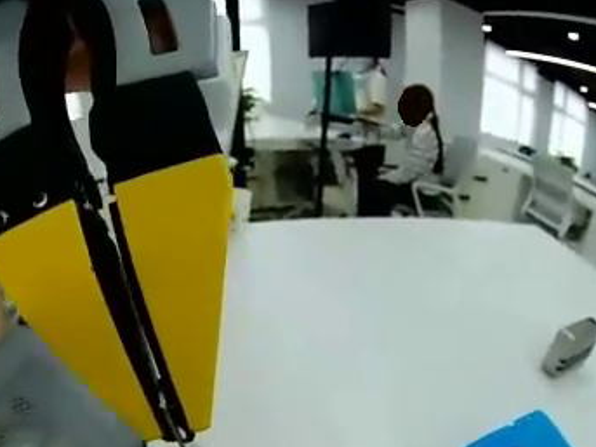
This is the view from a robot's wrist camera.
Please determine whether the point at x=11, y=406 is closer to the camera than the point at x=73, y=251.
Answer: No.
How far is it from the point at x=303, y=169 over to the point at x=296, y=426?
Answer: 242.2 centimeters.
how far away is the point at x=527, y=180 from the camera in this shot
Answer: 268.5 centimeters.
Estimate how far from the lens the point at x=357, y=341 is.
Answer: 41.8 centimeters.
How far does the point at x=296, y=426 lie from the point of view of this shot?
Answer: 29.3 centimeters.
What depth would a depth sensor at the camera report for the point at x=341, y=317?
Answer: 46.2 centimeters.
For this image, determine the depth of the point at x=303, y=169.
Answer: 264.5 centimeters.
